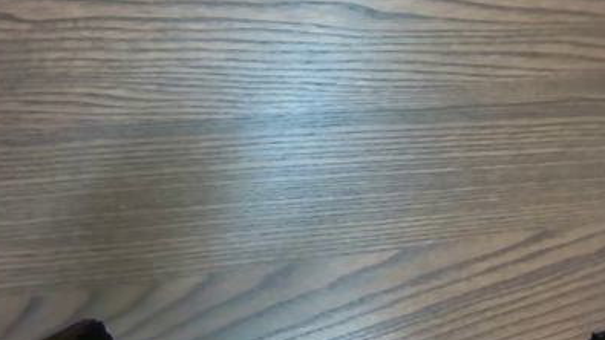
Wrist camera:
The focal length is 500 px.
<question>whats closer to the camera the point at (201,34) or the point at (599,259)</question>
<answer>The point at (201,34)</answer>
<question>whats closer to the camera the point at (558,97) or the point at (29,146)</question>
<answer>The point at (29,146)</answer>
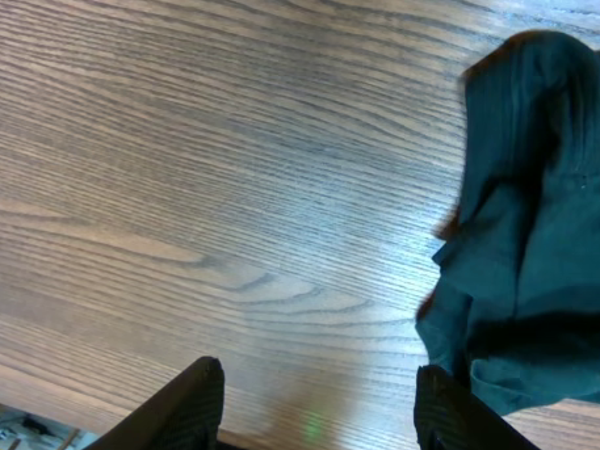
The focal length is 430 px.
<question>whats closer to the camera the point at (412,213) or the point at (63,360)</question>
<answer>The point at (412,213)</answer>
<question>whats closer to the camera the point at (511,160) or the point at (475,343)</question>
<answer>The point at (511,160)</answer>
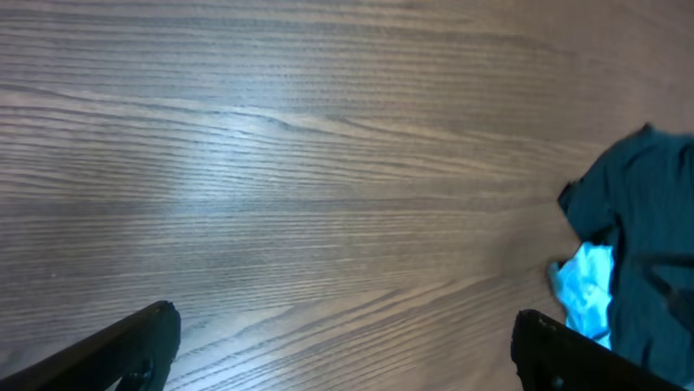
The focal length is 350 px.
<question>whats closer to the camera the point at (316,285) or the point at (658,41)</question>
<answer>The point at (316,285)</answer>
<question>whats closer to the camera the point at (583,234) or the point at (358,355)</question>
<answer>The point at (358,355)</answer>
